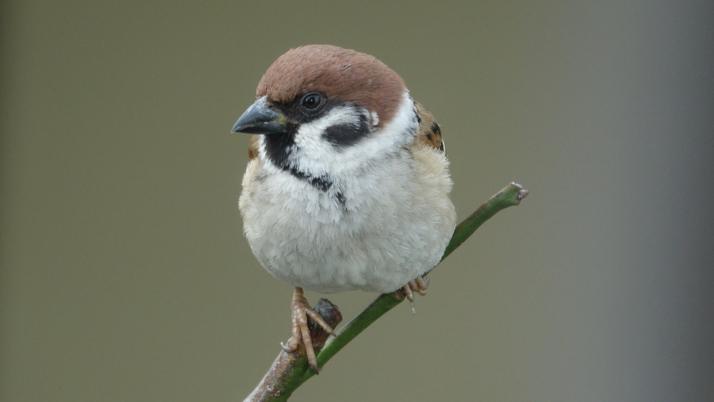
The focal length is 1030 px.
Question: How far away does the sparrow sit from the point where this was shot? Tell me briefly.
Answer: Its depth is about 24.5 centimetres.

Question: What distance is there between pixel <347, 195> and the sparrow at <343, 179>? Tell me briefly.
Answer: Just about 0.4 centimetres.

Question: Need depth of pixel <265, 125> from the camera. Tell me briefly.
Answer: It's about 23.7 centimetres away.

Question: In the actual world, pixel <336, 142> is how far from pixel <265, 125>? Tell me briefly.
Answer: Estimated: 1.8 centimetres.

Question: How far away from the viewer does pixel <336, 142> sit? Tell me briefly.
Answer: Depth: 24.4 centimetres.

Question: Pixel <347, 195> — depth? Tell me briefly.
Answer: Maybe 24.4 centimetres.

